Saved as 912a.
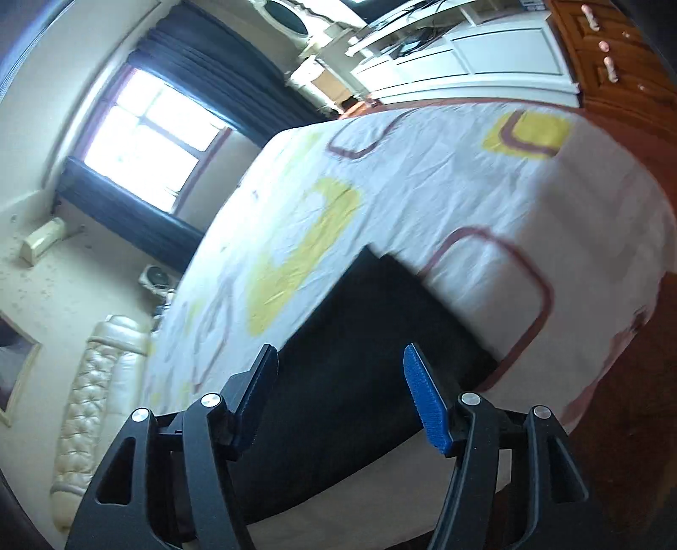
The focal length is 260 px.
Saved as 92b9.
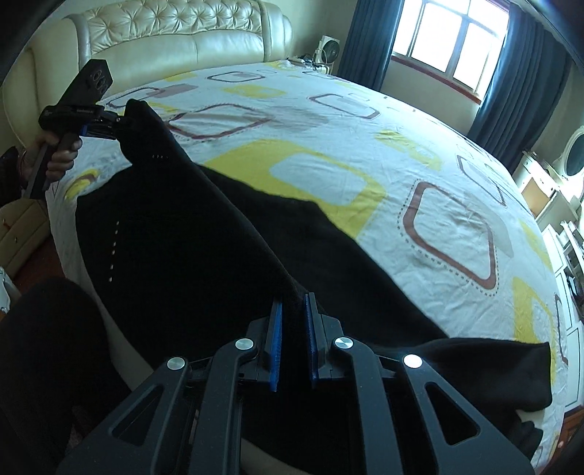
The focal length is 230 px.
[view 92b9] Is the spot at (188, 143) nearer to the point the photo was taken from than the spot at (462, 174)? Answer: Yes
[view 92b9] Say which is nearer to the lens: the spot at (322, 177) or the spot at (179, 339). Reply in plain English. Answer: Between the spot at (322, 177) and the spot at (179, 339), the one more in the foreground is the spot at (179, 339).
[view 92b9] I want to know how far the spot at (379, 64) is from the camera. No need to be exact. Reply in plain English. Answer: Seen from the camera, the spot at (379, 64) lies at a depth of 189 cm.
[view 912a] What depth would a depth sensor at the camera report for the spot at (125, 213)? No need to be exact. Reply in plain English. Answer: The camera is separated from the spot at (125, 213) by 216 cm.
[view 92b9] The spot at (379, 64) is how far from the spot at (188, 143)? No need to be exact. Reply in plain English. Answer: The spot at (188, 143) and the spot at (379, 64) sit about 277 cm from each other.
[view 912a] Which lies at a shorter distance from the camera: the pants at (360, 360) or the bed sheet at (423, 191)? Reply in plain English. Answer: Out of the pants at (360, 360) and the bed sheet at (423, 191), closest to the camera is the pants.
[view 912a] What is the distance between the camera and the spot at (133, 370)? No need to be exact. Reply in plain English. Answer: In camera coordinates, the spot at (133, 370) has a depth of 132 cm.
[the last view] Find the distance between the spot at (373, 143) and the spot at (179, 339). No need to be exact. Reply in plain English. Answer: Measured in 3D, the distance from the spot at (373, 143) to the spot at (179, 339) is 53 cm.
